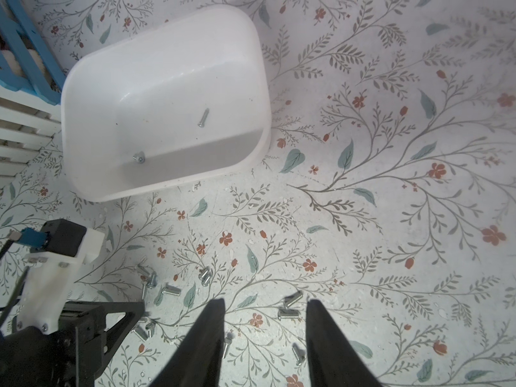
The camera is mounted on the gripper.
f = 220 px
The gripper needs to line up with the pin-like screw near (284,313); what side-to-side move does that take? (Unit: millimeters) -> 23 millimeters right.
Given the gripper's current pointing direction, how far ahead of the fingertips is the pin-like screw near (284,313)? (Unit: millimeters) -> About 101 millimeters.
Along the approach direction, how far must the gripper still advance to reach the crib? (Unit: millimeters) -> About 222 millimeters.
Please state the horizontal and vertical adjustment that aligns the gripper's axis with the crib. (Unit: millimeters) -> 325 millimeters left and 56 millimeters up.
